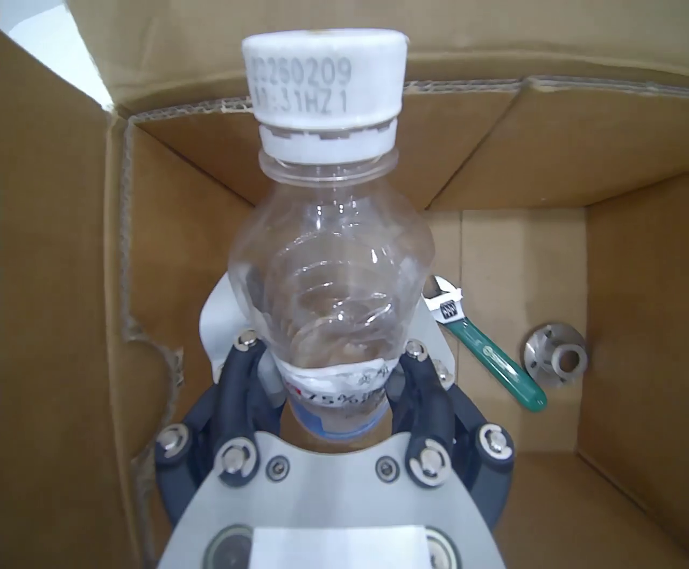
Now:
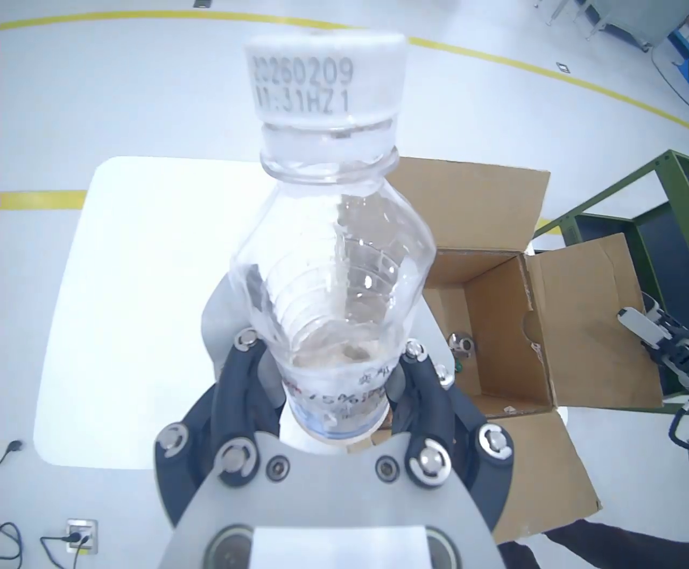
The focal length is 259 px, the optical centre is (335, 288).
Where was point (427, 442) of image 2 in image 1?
on the gripper
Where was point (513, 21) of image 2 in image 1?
out of view
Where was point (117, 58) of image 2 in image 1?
out of view
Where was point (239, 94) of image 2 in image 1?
out of view
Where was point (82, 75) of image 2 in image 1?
out of view
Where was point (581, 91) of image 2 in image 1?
out of view
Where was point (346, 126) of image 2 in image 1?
moved
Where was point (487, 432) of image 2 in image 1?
on the gripper
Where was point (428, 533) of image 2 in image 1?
on the gripper
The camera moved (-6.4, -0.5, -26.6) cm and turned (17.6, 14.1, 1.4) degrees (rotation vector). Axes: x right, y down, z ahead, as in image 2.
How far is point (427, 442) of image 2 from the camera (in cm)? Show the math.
Match in image 1: it moves with the camera, so can't triangulate
Depth by eye ≈ 6.3 cm
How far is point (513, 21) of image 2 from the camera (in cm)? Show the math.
Match in image 1: out of view, so can't triangulate
Depth by eye ≈ 243.7 cm
